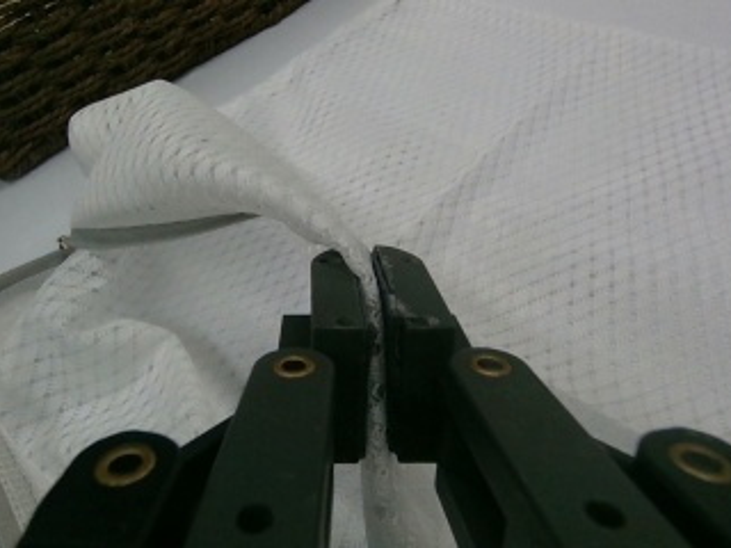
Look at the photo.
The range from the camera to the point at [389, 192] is 8.2 inches.
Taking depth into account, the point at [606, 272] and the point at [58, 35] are 10.2 inches apart.
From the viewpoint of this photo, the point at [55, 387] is 5.9 inches away.
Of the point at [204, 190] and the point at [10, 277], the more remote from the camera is the point at [10, 277].
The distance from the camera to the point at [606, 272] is 6.7 inches.
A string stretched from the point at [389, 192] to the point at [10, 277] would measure 6.2 inches.
